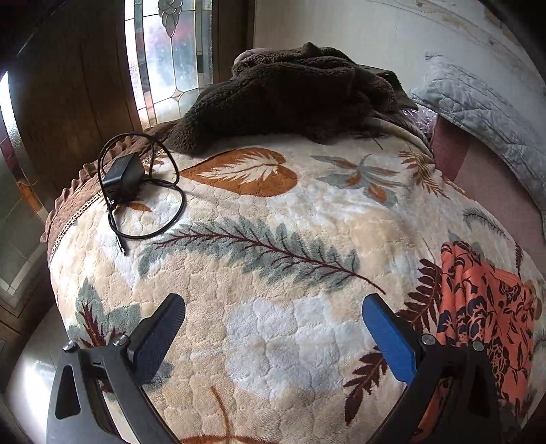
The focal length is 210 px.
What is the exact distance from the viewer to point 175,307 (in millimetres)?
97

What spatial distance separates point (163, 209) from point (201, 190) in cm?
5.5

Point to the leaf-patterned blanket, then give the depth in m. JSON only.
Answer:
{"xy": [273, 266], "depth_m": 0.194}

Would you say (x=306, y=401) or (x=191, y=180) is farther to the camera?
(x=191, y=180)

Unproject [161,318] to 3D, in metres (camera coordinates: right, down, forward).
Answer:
(-0.052, 0.039, 0.082)

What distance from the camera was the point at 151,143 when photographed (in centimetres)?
30.2

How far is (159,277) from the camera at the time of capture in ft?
0.57

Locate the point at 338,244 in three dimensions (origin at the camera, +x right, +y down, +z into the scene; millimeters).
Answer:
(72, 10, 216)

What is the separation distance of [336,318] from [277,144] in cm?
28.5

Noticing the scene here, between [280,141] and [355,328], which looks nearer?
[355,328]

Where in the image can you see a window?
[167,57]

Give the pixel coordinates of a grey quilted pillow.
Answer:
(478, 113)

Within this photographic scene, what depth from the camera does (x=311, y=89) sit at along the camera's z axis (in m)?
0.31

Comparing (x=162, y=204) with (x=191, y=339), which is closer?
(x=191, y=339)

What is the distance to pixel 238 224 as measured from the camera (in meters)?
0.22

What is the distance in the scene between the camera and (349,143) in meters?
0.37

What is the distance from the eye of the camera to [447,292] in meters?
0.17

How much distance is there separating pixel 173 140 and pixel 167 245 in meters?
0.19

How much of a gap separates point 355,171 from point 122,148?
441 mm

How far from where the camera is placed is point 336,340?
0.505ft
